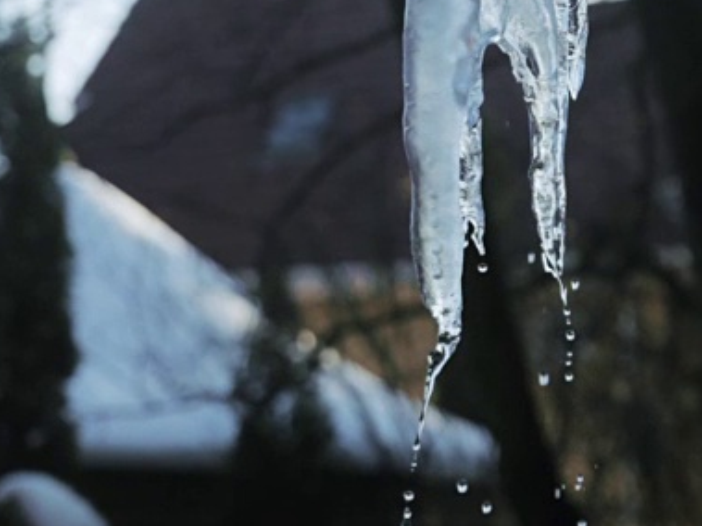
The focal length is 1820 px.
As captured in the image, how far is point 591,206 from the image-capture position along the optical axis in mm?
6898

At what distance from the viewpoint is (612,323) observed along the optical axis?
6643 mm

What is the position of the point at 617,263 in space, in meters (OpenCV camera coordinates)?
(0.84, 0.00, 5.69)

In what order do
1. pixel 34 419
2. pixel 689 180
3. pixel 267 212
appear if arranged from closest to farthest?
pixel 689 180 → pixel 34 419 → pixel 267 212

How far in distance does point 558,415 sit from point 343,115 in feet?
5.25

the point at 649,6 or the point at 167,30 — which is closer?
the point at 649,6

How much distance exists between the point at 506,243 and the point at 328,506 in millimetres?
1056

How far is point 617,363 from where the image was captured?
6633mm

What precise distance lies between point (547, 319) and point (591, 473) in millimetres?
548

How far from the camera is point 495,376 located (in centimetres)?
454

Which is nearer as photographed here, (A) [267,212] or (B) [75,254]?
(B) [75,254]

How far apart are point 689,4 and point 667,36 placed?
0.09 metres

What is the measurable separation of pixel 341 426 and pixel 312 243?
68 cm

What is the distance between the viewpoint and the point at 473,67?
1445mm

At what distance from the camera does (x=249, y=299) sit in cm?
616

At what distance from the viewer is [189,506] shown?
20.3ft

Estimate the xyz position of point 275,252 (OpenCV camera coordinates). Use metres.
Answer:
(-0.25, -0.03, 5.98)

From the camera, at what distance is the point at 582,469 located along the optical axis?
20.6 ft

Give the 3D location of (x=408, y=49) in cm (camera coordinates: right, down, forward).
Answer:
(5, -17, 145)

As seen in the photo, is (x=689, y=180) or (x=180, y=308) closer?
(x=689, y=180)

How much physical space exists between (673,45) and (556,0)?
2914 mm

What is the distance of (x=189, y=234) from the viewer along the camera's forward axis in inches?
269

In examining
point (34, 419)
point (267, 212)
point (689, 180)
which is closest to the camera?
point (689, 180)
